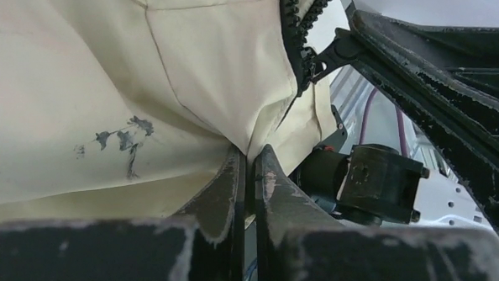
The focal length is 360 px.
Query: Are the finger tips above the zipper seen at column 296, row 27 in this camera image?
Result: No.
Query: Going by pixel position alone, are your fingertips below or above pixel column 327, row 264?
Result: Above.
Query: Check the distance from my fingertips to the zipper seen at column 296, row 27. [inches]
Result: 2.1 inches.
